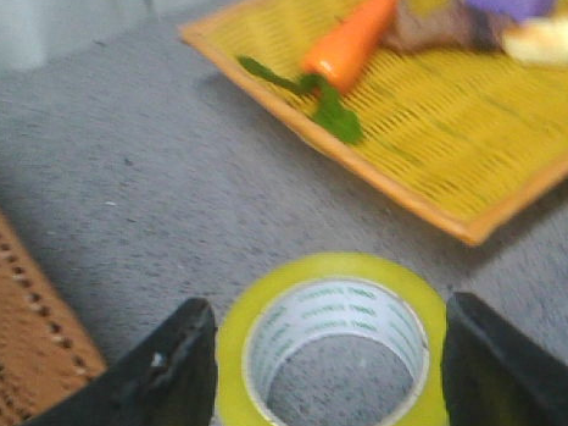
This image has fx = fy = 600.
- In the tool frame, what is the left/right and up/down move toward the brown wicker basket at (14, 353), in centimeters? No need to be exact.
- left by 15 cm; down by 10 cm
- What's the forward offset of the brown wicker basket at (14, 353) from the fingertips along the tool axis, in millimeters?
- 156 mm
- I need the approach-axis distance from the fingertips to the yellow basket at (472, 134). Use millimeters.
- 312 mm
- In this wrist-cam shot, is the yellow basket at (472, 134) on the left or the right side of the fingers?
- right
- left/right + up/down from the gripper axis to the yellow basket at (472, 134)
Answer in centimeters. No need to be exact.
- right by 11 cm; down by 4 cm
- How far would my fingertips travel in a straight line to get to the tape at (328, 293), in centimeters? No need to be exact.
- 19 cm
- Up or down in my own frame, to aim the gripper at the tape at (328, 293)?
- down
